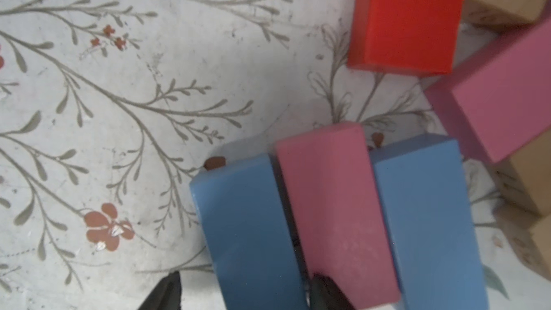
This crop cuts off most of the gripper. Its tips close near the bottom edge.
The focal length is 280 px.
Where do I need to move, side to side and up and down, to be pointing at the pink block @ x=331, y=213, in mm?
right 27 millimetres / up 24 millimetres
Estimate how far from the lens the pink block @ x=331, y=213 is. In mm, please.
94 millimetres
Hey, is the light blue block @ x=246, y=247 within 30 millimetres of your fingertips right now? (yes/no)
yes
